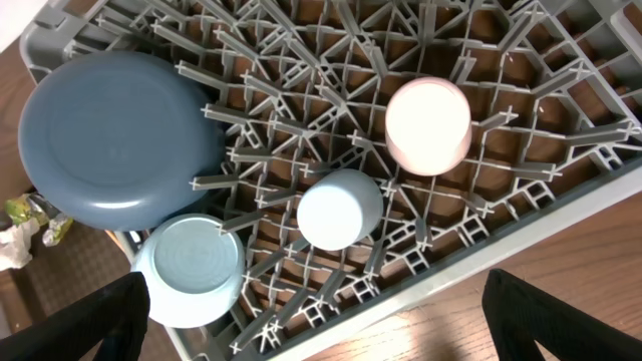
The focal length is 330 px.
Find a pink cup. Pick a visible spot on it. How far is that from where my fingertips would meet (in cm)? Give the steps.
Where the fingertips would meet: at (317, 298), depth ≈ 9.5 cm
Pink cup: at (428, 129), depth ≈ 22.9 cm
Forward = object depth − fingertip depth = 22.9 − 9.5 = 13.4 cm
Right of the fingertips ≈ 7.8 cm
Down from the fingertips ≈ -6.9 cm
Straight-line distance = √(forward² + right² + down²) = √(13.4² + 7.8² + (-6.9)²) = 17.0 cm
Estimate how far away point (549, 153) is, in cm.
30.9
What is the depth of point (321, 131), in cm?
36.6
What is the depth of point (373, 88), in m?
0.351
